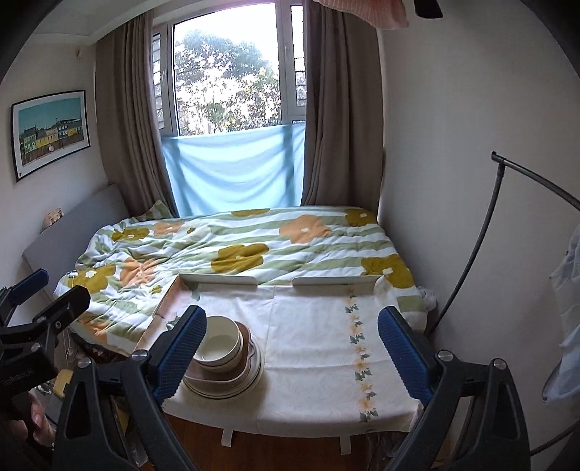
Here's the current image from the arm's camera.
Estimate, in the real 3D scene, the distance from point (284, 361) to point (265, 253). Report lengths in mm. roughly 719 millimetres
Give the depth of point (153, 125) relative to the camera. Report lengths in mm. roughly 1278 millimetres
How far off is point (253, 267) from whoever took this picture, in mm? roughly 1022 millimetres
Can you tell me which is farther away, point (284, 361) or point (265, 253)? point (265, 253)
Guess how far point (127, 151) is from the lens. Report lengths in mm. roughly 1320 millimetres
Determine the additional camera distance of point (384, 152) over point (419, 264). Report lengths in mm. roughly 311 millimetres
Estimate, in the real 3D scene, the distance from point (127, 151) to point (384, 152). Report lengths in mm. roughly 1991 millimetres
